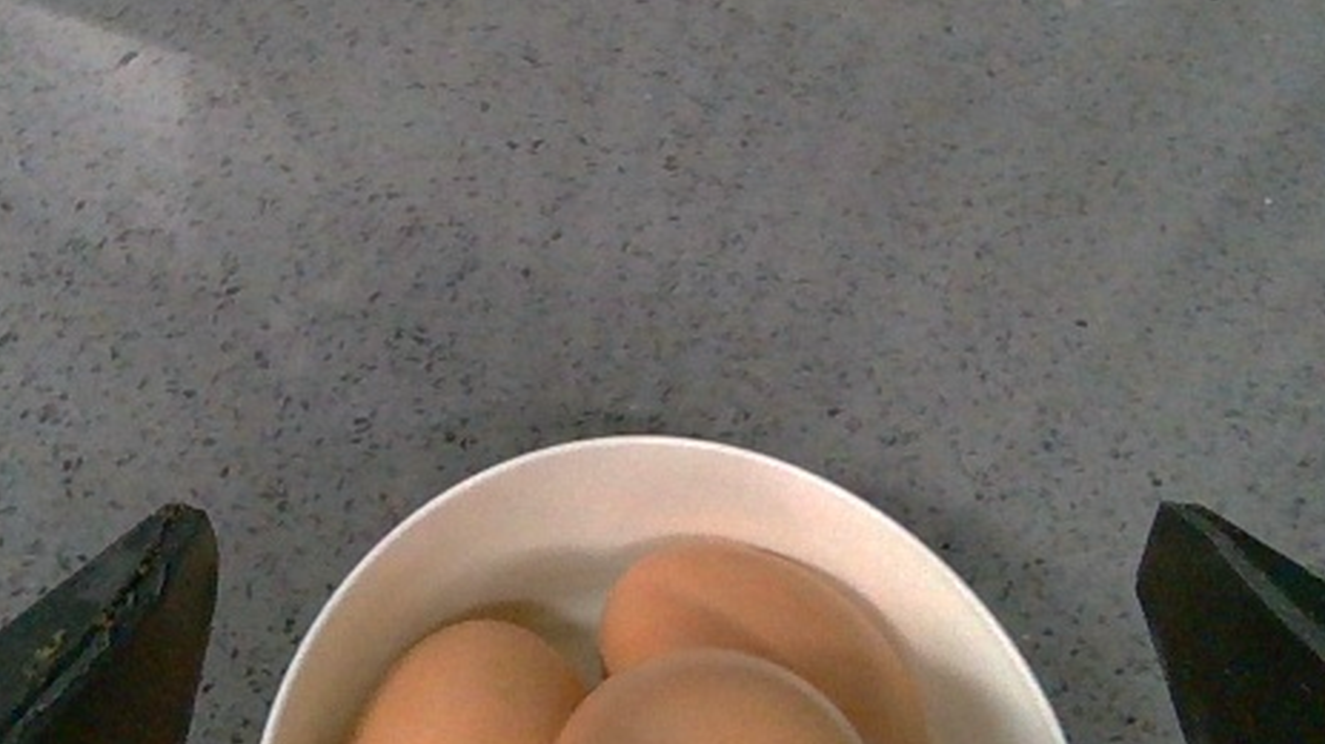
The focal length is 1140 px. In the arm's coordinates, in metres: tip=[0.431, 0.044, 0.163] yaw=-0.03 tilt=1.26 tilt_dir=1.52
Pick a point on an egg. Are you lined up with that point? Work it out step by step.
Egg: at (728, 596)
Where the gripper would land if lowered straight down: (596, 734)
Error right in the picture ≈ 0.025 m
Error up in the picture ≈ 0.034 m
Picture right, in the arm's axes = (cos(yaw), sin(yaw)) = (cos(-0.03), sin(-0.03)) = (1.000, -0.030)
Picture up, in the arm's axes = (-sin(yaw), cos(yaw)) = (0.030, 1.000)
Move = error right × picture right + error up × picture up = 0.025 × (1.000, -0.030) + 0.034 × (0.030, 1.000) = (0.026, 0.033) m
New position = tip + move = (0.431, 0.044) + (0.026, 0.033) = (0.457, 0.077) m
Distance to move = √(0.026² + 0.033²) = 0.042 m
Lined up (within 0.02 m)? 0.042 ≥ 0.02, so no
